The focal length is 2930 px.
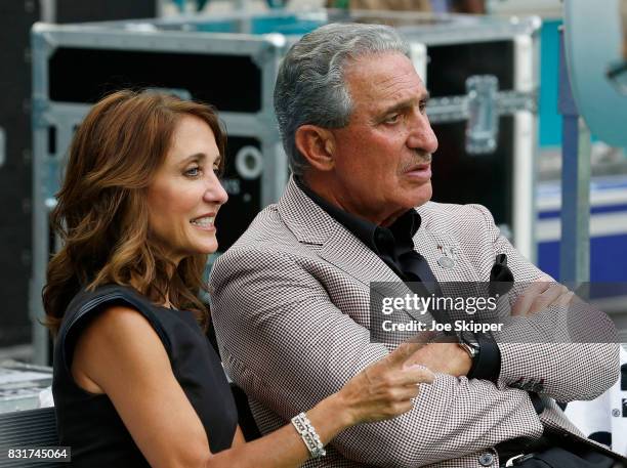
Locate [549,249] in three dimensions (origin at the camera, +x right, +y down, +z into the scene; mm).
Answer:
(1219, 79, 15125)

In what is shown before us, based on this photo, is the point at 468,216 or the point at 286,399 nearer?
the point at 286,399

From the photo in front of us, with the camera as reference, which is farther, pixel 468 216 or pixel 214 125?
pixel 468 216

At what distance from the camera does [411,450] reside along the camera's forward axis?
5484 mm

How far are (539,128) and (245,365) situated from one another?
468 inches

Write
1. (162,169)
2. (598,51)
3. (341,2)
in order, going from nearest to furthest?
(162,169) → (598,51) → (341,2)

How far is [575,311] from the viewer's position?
640 cm

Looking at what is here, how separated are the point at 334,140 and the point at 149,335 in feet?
4.34

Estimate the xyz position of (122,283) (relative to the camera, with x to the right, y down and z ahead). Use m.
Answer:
(-0.34, 0.09, 5.27)

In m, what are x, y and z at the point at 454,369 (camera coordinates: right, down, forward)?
(0.28, 0.27, 5.84)

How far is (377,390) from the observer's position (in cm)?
503

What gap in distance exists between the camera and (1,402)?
6297mm

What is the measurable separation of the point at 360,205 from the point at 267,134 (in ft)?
14.1

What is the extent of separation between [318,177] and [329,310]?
666 millimetres

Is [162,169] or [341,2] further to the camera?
[341,2]

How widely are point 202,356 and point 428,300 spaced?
3.12 feet

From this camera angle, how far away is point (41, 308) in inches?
491

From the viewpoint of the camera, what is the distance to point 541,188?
16687 mm

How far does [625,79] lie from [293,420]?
163cm

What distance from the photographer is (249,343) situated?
5887 mm

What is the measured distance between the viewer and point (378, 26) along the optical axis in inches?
248

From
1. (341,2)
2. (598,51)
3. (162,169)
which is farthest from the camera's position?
(341,2)

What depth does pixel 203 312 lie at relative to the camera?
579 cm
